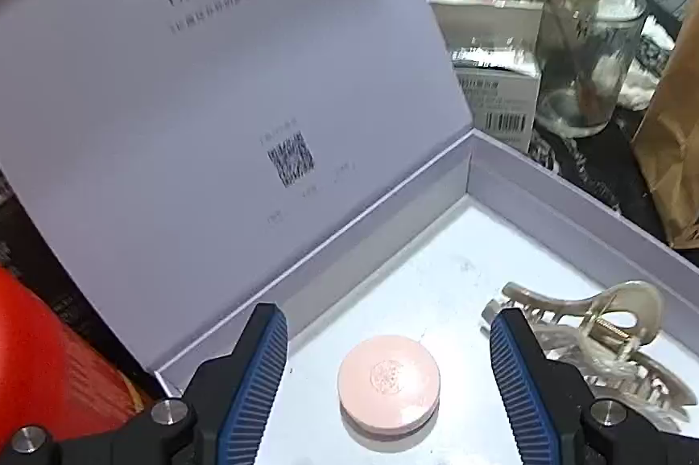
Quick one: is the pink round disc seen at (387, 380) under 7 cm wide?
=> Yes.
